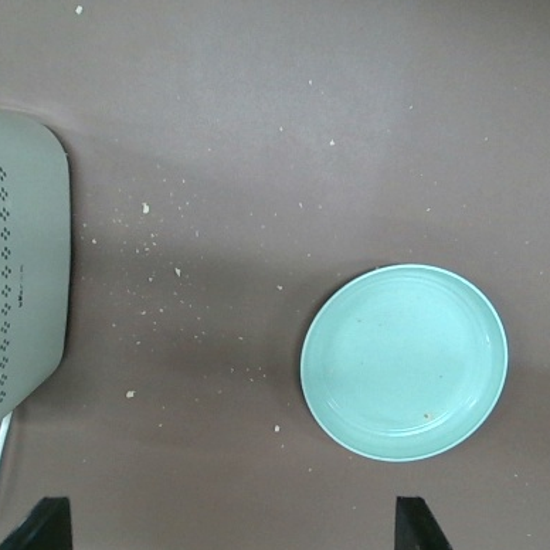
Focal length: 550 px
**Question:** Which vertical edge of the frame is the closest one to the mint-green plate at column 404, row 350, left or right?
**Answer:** Right.

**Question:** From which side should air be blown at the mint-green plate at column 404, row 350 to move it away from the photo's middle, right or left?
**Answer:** Left.

